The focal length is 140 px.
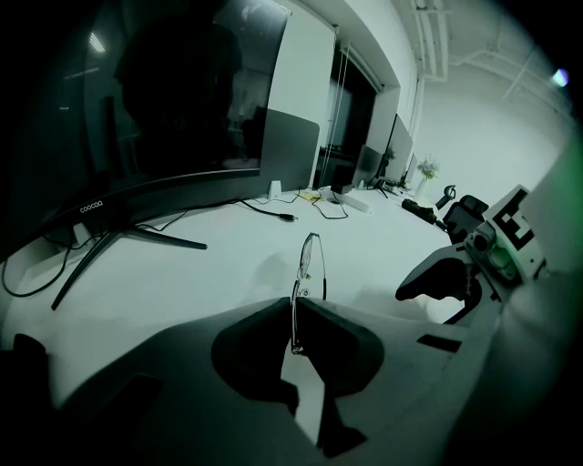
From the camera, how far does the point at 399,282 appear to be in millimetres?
217

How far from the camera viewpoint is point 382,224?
417mm

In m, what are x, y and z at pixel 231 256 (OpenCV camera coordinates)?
(-0.103, 0.040, 0.220)

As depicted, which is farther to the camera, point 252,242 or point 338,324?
point 252,242

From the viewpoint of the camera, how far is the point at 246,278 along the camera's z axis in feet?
0.627

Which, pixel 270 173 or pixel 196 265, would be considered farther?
pixel 270 173

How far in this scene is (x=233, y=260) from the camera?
0.697 ft

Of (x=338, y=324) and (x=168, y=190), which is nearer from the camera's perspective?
(x=338, y=324)

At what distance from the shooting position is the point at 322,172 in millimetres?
1053

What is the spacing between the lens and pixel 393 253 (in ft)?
0.951

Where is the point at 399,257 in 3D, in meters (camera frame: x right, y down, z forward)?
(0.258, 0.059, 0.282)

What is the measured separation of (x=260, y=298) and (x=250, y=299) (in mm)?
13

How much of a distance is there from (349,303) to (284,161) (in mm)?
406

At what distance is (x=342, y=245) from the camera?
0.290 metres

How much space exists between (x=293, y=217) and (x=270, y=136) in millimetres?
231

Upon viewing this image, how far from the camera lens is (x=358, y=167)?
702mm

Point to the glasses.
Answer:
(305, 261)

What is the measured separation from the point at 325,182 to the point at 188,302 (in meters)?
1.248
